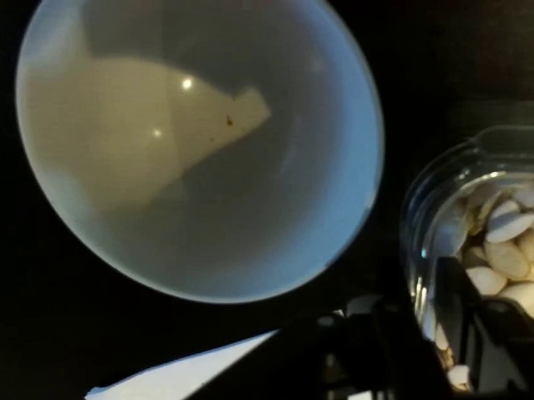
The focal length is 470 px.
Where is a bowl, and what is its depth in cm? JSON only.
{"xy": [199, 104], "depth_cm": 19.6}
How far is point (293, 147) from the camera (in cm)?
19.9
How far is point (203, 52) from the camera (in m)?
0.187
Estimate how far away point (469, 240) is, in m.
0.188
